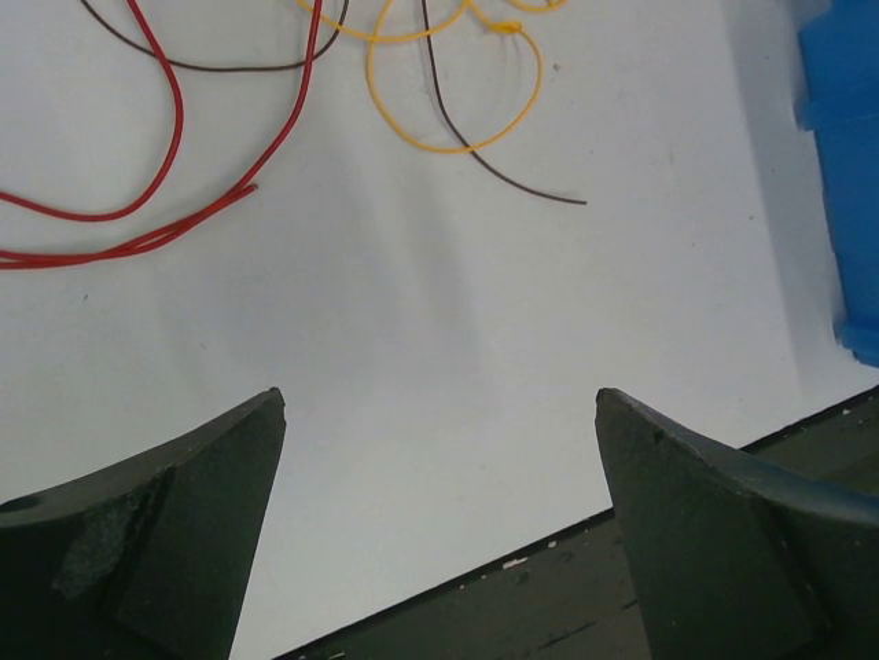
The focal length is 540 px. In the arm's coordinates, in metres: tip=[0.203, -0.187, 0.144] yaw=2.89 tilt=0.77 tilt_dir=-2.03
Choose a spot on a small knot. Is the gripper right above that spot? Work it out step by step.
Small knot: pixel (508, 26)
Going straight down, the gripper lands at: (389, 336)
Error right in the picture ≈ 0.060 m
Error up in the picture ≈ 0.153 m
Picture right, in the arm's axes = (cos(yaw), sin(yaw)) = (cos(2.89), sin(2.89)) = (-0.969, 0.249)
Picture up, in the arm's axes = (-sin(yaw), cos(yaw)) = (-0.249, -0.969)
Move = error right × picture right + error up × picture up = 0.060 × (-0.969, 0.249) + 0.153 × (-0.249, -0.969) = (-0.096, -0.133) m
Target = tip + move = (0.203, -0.187) + (-0.096, -0.133) = (0.107, -0.320) m
Length of the move = √((-0.096)² + (-0.133)²) = 0.164 m
Lined up (within 0.02 m)? 0.164 ≥ 0.02, so no
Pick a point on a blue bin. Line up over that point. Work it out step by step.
Blue bin: pixel (841, 41)
Going straight down, the gripper lands at: (389, 336)
Error right in the picture ≈ 0.234 m
Error up in the picture ≈ 0.151 m
Picture right, in the arm's axes = (cos(yaw), sin(yaw)) = (cos(2.89), sin(2.89)) = (-0.969, 0.249)
Picture up, in the arm's axes = (-sin(yaw), cos(yaw)) = (-0.249, -0.969)
Move = error right × picture right + error up × picture up = 0.234 × (-0.969, 0.249) + 0.151 × (-0.249, -0.969) = (-0.264, -0.088) m
Target = tip + move = (0.203, -0.187) + (-0.264, -0.088) = (-0.061, -0.275) m
Length of the move = √((-0.264)² + (-0.088)²) = 0.278 m
Lined up before moving (within 0.02 m)? 0.278 ≥ 0.02, so no
